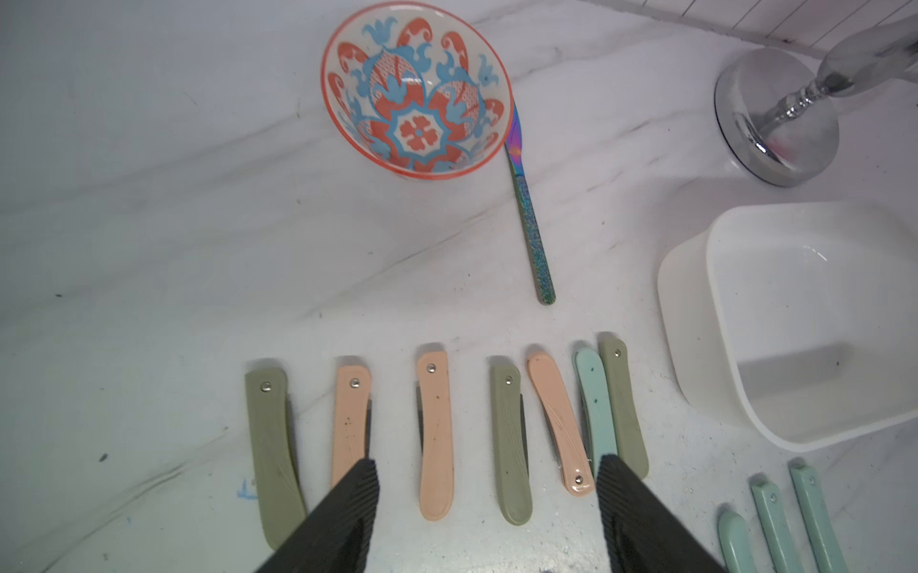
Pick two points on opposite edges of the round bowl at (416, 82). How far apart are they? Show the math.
Actual size ≈ 12.4 cm
Edge pixels: (327, 46), (507, 134)
Size in pixels = √((507 − 327)² + (134 − 46)²) = 200 px
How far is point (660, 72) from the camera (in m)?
0.335
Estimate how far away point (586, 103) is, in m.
0.304
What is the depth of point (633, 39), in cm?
33.5
